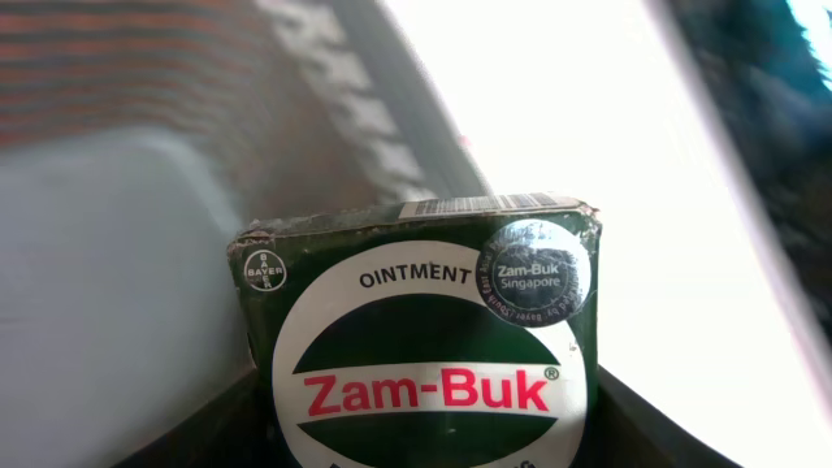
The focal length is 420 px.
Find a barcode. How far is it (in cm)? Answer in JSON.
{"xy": [463, 206], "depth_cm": 7.5}
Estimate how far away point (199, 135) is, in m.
0.41
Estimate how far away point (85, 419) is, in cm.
31.9
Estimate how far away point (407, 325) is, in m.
0.07
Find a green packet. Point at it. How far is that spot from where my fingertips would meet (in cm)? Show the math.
Where the fingertips would meet: at (415, 384), depth ≈ 9.5 cm
Green packet: at (417, 300), depth ≈ 7.1 cm
Ahead = object depth - fingertip depth = 7.1 - 9.5 = -2.4 cm
Right of the fingertips ≈ 0.1 cm
Down from the fingertips ≈ -2.3 cm
Distance = √(ahead² + right² + down²) = √((-2.4)² + 0.1² + (-2.3)²) = 3.3 cm
